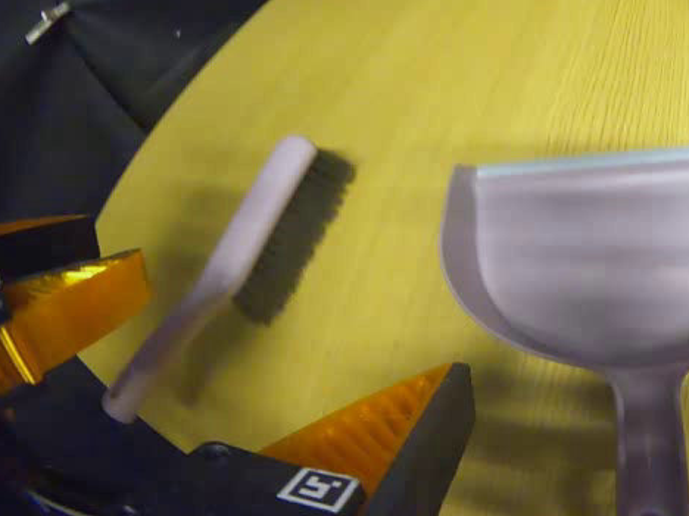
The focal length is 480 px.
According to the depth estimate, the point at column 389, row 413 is 12.7 cm from the camera.
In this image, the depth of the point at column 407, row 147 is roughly 28.0 cm.
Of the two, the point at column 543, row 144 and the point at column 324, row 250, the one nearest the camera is the point at column 543, row 144.
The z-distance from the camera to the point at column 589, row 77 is 23.6 cm.
